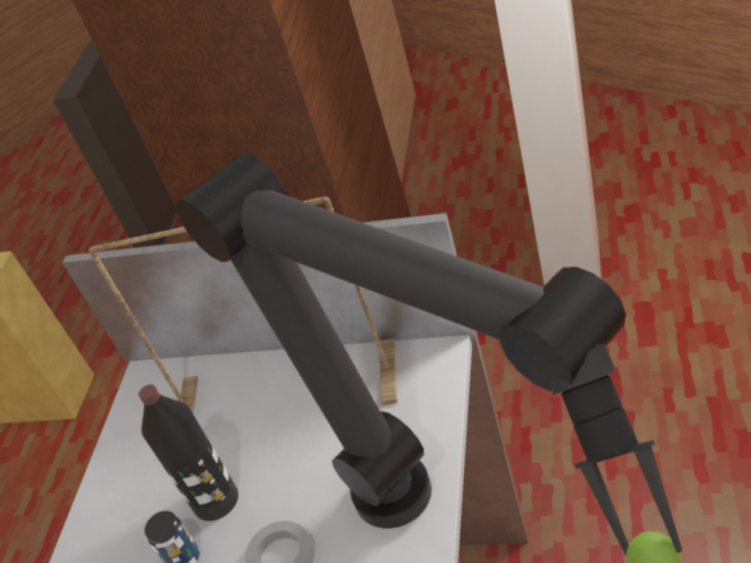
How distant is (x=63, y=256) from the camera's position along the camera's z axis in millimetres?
3783

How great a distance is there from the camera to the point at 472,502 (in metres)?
2.277

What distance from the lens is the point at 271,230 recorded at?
4.080ft

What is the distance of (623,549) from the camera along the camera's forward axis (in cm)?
112.6

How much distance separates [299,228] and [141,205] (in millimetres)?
2441

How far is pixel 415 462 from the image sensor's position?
156.2 cm

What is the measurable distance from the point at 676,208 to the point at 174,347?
184.3 cm

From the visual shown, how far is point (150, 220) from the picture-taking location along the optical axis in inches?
141.52

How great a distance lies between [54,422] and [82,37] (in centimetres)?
230.6

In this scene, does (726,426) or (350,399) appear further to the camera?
(726,426)

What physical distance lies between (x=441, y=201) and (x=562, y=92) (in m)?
1.270

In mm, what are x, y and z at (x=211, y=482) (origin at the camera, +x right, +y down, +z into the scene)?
(-283, 347, 1635)

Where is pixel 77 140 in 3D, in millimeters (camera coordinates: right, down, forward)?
(-1036, -491, 3299)

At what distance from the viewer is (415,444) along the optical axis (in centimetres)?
154.4

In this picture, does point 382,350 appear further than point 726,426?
No

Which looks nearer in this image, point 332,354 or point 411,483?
point 332,354

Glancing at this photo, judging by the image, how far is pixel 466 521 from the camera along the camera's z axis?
2.340 metres

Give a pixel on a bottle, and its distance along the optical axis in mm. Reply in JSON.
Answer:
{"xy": [187, 455], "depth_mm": 1572}
